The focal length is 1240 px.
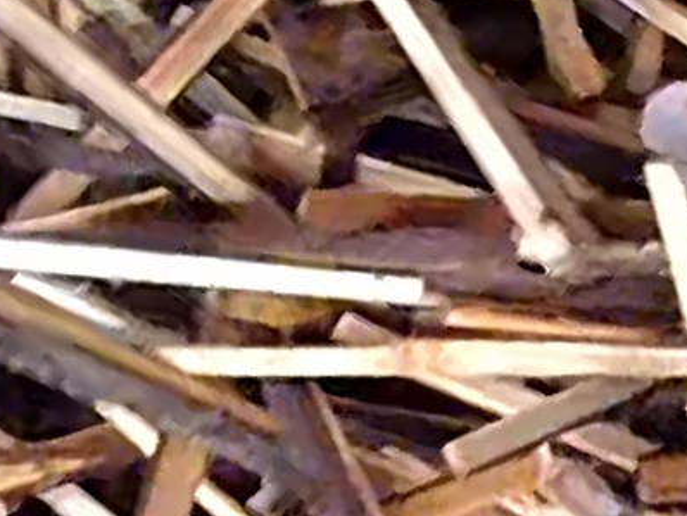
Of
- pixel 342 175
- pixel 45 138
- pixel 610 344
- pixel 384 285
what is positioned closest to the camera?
pixel 610 344

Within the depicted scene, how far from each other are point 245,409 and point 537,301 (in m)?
0.195

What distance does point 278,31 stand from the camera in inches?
35.27

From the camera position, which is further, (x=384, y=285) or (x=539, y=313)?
(x=384, y=285)

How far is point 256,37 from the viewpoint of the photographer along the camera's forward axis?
89.6 cm

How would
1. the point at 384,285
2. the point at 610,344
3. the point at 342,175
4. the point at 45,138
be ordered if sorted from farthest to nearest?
the point at 45,138
the point at 342,175
the point at 384,285
the point at 610,344

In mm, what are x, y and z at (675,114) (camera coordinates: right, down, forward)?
(108, -46, 399)

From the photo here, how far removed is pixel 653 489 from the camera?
664 mm

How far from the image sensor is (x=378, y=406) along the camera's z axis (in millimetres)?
751

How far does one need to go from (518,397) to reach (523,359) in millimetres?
54

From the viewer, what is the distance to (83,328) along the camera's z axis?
2.399ft

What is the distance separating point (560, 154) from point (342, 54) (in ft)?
0.605

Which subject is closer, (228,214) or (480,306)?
(480,306)

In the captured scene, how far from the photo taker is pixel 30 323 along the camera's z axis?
2.376ft

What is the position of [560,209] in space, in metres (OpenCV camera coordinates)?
(0.115, -0.026, 0.655)

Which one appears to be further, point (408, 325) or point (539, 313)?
point (408, 325)

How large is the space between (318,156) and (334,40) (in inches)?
5.01

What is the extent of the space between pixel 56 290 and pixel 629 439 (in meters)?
0.344

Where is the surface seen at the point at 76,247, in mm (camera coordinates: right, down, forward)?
(-155, -6, 738)

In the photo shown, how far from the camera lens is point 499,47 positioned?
99.5 centimetres

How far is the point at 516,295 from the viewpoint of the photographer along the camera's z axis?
65.3cm

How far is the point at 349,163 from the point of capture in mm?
809

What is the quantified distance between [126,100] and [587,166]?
297 millimetres
